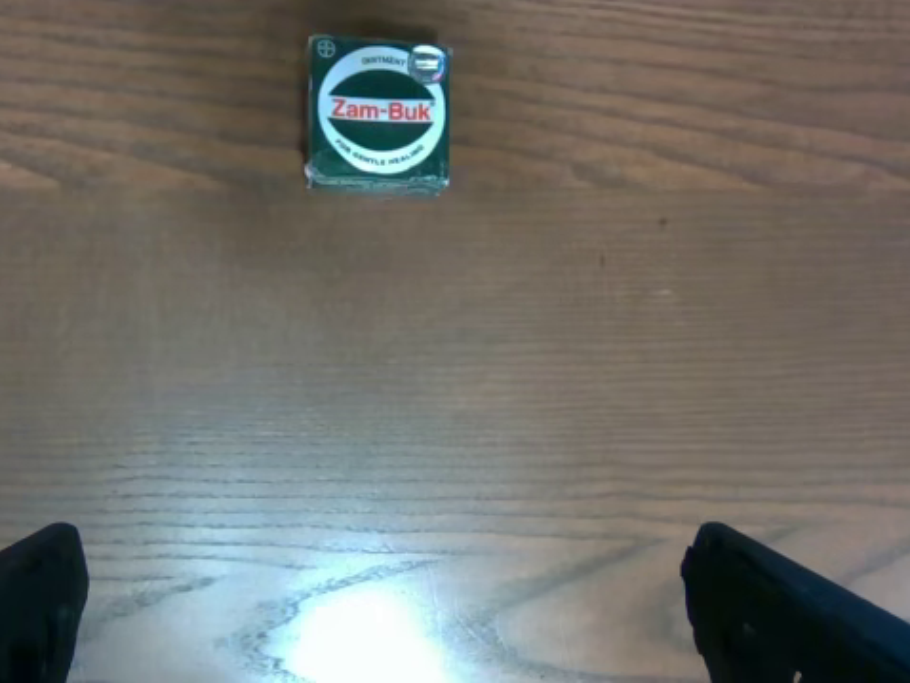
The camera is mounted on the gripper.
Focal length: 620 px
Question: What width must the gripper clear to close on the green Zam-Buk box, in centimetres? Round it.
Answer: 6 cm

Question: Looking at this photo, what's the depth of the green Zam-Buk box, in centimetres? Round it.
Answer: 27 cm

